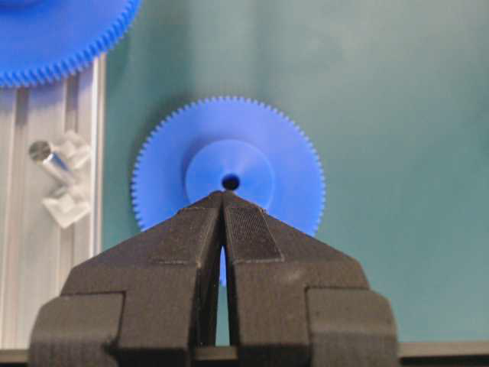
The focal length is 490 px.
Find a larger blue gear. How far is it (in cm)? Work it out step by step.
Pixel: (219, 143)
Endpoints: (136, 162), (321, 167)
Apparent span = √((321 − 136)² + (167 − 162)²) = 185 px
Real span ≈ 12.1 cm
Depth = focal length × real span / apparent span = 490 × 12.1 / 185 = 32.0 cm
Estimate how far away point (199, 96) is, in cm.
34.3
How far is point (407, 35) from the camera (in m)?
0.368
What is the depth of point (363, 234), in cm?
32.5
